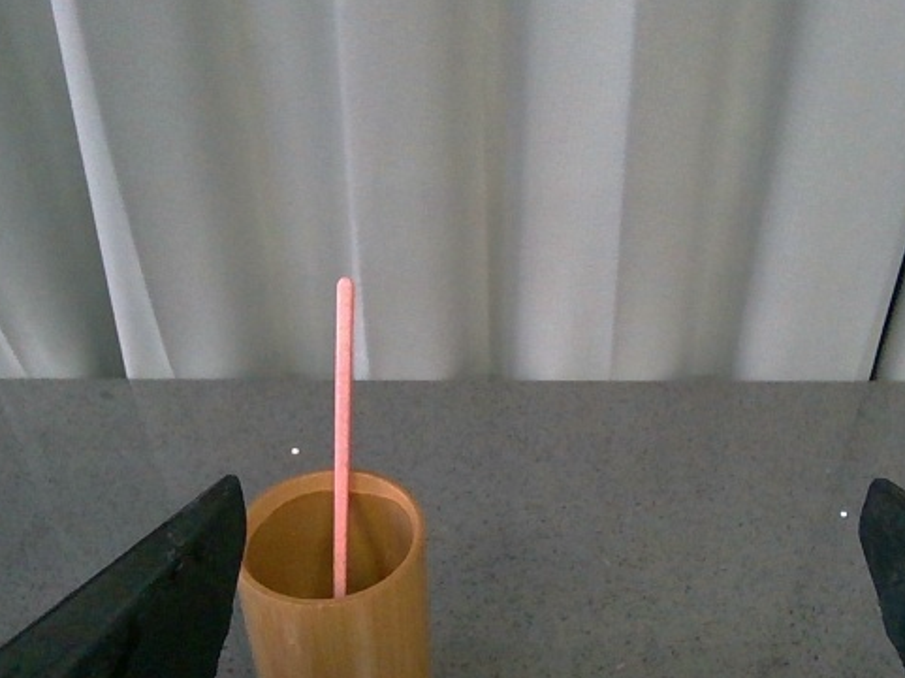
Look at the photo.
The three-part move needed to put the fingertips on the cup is 0.063 meters left, 0.199 meters down and 0.118 meters forward.
